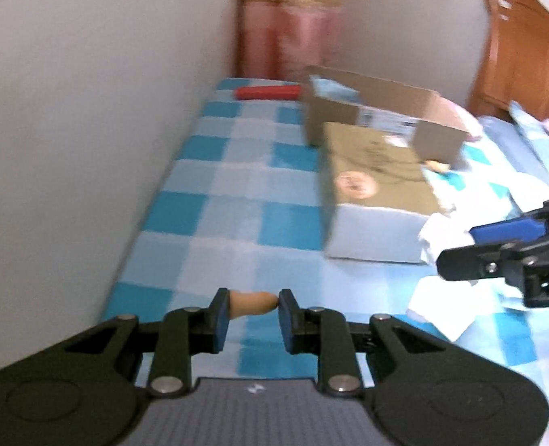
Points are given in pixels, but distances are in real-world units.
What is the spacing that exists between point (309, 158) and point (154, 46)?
217mm

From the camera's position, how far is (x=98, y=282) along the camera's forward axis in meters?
0.191

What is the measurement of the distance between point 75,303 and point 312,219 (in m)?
0.213

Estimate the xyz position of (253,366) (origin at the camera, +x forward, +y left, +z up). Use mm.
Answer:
(182, 13, -94)

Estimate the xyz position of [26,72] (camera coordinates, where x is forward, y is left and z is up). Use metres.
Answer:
(0.090, 0.113, 0.071)

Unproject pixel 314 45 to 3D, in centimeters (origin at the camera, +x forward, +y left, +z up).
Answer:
(54.3, -8.8, 36.7)

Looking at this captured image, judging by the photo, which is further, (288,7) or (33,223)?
(288,7)

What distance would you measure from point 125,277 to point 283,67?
56.8 centimetres

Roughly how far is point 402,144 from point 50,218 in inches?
12.08

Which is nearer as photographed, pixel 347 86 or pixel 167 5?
pixel 167 5

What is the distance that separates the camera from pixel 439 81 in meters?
1.078

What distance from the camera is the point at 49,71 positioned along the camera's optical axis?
107 millimetres

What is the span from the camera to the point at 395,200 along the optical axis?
21.9cm

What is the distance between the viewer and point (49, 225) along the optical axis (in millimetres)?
133

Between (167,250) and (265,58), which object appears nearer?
(167,250)

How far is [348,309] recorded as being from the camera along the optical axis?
0.219 metres

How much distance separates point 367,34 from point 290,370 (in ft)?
4.031

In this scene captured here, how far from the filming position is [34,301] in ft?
0.395

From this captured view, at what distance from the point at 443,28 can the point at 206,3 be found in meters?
1.104

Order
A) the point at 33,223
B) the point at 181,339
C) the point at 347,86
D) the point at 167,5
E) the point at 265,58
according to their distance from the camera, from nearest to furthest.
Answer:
the point at 181,339 < the point at 33,223 < the point at 167,5 < the point at 347,86 < the point at 265,58

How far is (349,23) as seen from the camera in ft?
3.180

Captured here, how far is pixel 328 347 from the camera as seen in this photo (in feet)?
0.254

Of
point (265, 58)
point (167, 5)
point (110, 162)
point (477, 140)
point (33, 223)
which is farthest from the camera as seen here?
point (265, 58)
